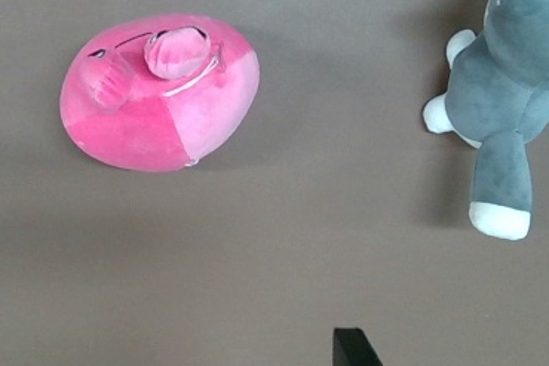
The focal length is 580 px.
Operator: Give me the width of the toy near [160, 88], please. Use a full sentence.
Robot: In reality, the toy near [160, 88] is 0.178 m wide.
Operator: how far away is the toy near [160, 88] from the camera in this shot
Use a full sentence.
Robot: The z-distance from the camera to the toy near [160, 88] is 0.466 m.
